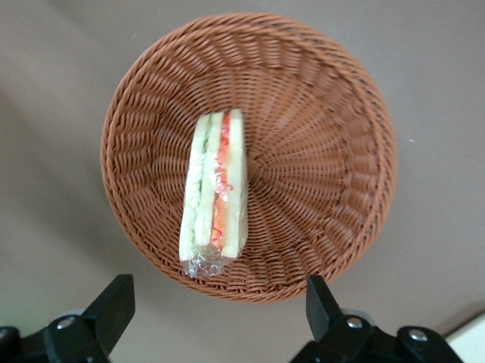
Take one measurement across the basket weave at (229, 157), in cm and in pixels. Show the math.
True size ≈ 28.9 cm
Edges: (101, 157), (395, 157)
Size in pixels = 395 - 101 = 294 px
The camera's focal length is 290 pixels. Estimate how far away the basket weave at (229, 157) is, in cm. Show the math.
Depth = focal length * true size / size in pixels = 290 * 28.9 / 294 = 28.5 cm
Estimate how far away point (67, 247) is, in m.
0.407
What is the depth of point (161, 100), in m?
0.313
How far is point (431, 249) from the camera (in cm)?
34.7
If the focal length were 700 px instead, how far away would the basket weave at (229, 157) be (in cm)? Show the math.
Depth = focal length * true size / size in pixels = 700 * 28.9 / 294 = 68.8 cm
